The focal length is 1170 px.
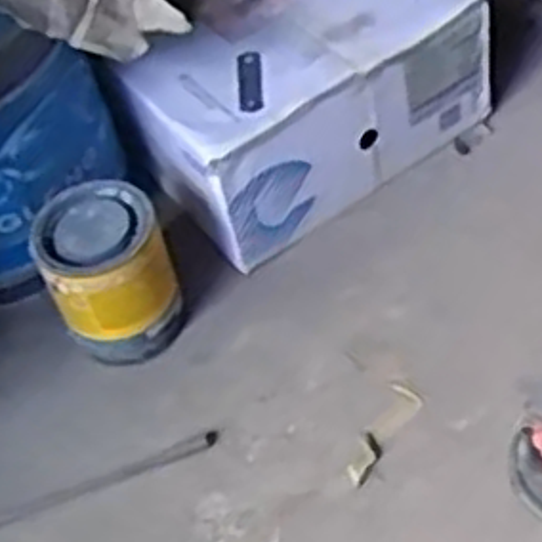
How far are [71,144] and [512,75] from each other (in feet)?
1.604

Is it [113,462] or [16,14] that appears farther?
[113,462]

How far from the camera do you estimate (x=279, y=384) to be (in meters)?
1.070

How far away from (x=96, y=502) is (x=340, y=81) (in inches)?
17.04

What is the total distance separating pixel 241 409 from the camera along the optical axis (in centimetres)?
106.1

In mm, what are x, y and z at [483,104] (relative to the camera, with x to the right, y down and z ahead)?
(229, -180, 1235)

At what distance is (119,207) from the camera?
1.057 meters

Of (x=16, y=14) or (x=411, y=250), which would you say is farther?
(x=411, y=250)

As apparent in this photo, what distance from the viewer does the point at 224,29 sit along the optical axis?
45.53 inches

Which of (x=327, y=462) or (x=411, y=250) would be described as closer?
(x=327, y=462)

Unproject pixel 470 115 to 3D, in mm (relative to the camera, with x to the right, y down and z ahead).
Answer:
(213, -166, 1227)

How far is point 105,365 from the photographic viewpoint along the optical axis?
1129 millimetres

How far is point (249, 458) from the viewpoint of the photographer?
104.1 cm

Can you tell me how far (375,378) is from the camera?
1069 millimetres

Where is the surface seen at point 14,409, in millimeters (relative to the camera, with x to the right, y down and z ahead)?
(-234, 125, 1127)

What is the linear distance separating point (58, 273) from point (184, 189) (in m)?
0.261

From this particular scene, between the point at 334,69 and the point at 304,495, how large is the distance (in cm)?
38.8

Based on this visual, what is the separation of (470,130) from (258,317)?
1.047 feet

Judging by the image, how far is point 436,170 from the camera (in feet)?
3.968

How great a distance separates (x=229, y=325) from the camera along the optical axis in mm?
1118

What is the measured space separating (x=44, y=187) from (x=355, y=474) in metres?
0.387

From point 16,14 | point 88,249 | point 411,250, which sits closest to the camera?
point 16,14

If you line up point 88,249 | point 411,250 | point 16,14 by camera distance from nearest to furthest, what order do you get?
point 16,14 → point 88,249 → point 411,250
